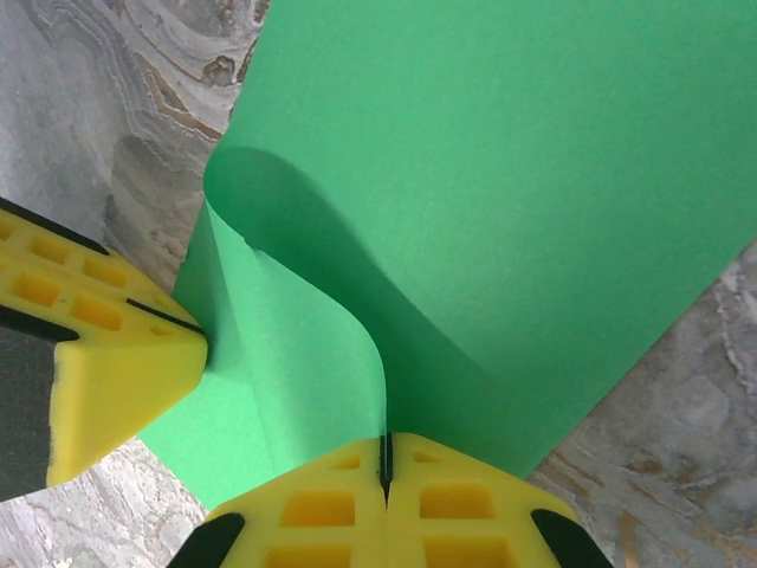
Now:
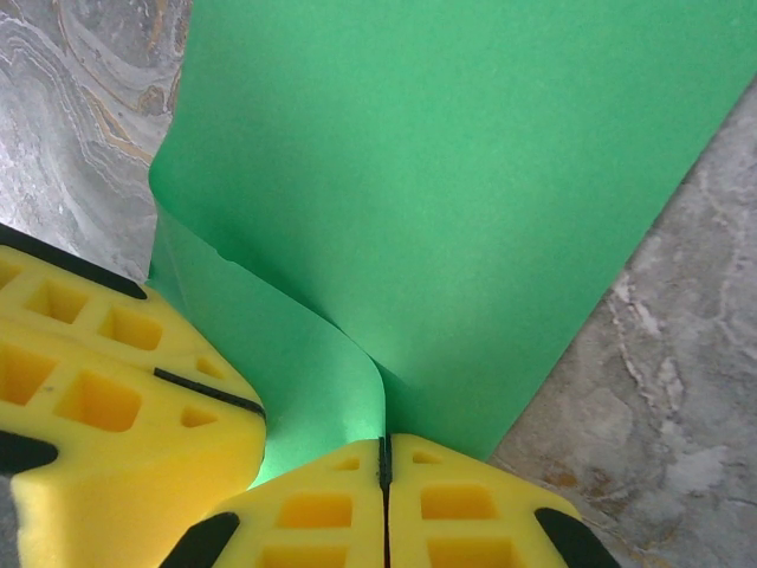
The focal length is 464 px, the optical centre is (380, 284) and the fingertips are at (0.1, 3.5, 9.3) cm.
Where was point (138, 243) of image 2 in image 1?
[185, 219]
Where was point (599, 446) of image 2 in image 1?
[689, 433]
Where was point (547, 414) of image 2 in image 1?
[636, 401]
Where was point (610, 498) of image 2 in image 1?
[697, 485]
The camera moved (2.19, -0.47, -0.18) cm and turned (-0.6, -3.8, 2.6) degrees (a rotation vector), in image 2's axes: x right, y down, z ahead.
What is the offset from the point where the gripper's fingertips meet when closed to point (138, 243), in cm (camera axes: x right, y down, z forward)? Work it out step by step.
Match in image 1: (185, 219)
Lens distortion: small
With the camera's turn undone = (185, 219) rotated by (0.6, 3.8, -2.6) degrees = (217, 224)
Disparity in x = 217 − 138 = 79 px
Pixels from centre = 217 − 380 = -163 px
Depth = (focal length × move right − pixels from centre × move ahead) ÷ disparity = (464 × 2.19 − (-163) × (-0.18)) ÷ 79 = (1016.16 − 29.34) ÷ 79 = 986.82 ÷ 79 = 12.5 cm
Right of the camera = (x − centre x) × depth ÷ focal length = (138 − 380) × 12.5 ÷ 464 = -6.5 cm
Down from the camera = (y − centre y) × depth ÷ focal length = (243 − 284) × 12.5 ÷ 464 = -1.1 cm
From the fingertips = (right, down, depth) − fingertips = (-6.5, -1.1, 12.5) − (0.1, 3.5, 9.3) = (-6.6, -4.6, 3.2) cm
If I closed now, would that point be between the fingertips? no
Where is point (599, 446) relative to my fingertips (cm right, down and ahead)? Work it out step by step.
Match in image 1: (689, 433)
Lens distortion: small
With the camera's turn undone = (689, 433) rotated by (0.6, 3.8, -2.6) degrees = (741, 419)
Disparity in x = 741 − 599 = 142 px
Pixels from centre = 741 − 380 = 361 px
Depth = (focal length × move right − pixels from centre × move ahead) ÷ disparity = (464 × 2.19 − 361 × (-0.18)) ÷ 142 = (1016.16 − (-64.98)) ÷ 142 = 1081.14 ÷ 142 = 7.6 cm
Right of the camera = (x − centre x) × depth ÷ focal length = (599 − 380) × 7.6 ÷ 464 = 3.6 cm
Down from the camera = (y − centre y) × depth ÷ focal length = (446 − 284) × 7.6 ÷ 464 = 2.7 cm
From the fingertips = (right, down, depth) − fingertips = (3.6, 2.7, 7.6) − (0.1, 3.5, 9.3) = (3.5, -0.8, -1.7) cm
If I closed now, would that point be between the fingertips? maybe
